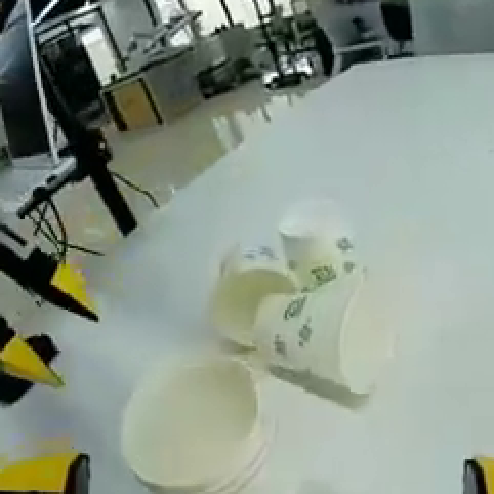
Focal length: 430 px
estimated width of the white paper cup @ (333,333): 6.4 centimetres
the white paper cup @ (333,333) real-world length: 9.4 centimetres
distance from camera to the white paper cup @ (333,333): 26.3 centimetres
